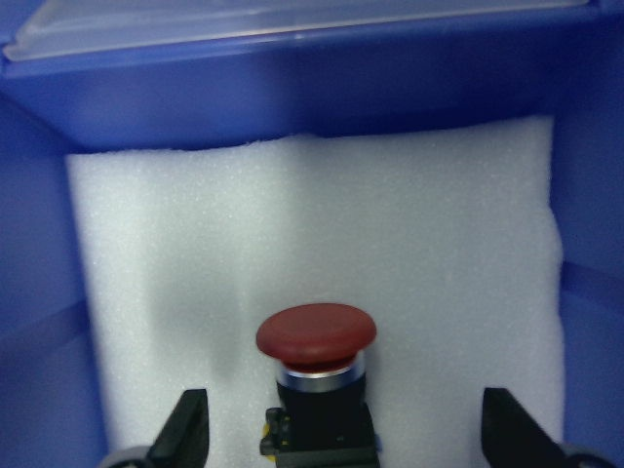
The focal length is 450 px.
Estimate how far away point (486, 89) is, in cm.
14.5
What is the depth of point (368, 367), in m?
0.169
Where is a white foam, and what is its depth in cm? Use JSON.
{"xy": [292, 214], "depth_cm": 16.3}
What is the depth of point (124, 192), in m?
0.162
